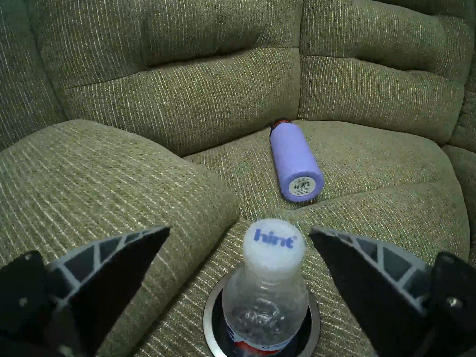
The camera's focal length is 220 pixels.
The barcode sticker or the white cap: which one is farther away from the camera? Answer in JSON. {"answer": "barcode sticker"}
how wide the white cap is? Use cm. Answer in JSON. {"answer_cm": 3.3}
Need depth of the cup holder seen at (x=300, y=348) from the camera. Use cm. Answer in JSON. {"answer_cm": 16.9}
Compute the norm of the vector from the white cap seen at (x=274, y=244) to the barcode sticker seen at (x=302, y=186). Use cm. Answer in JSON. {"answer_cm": 26.1}
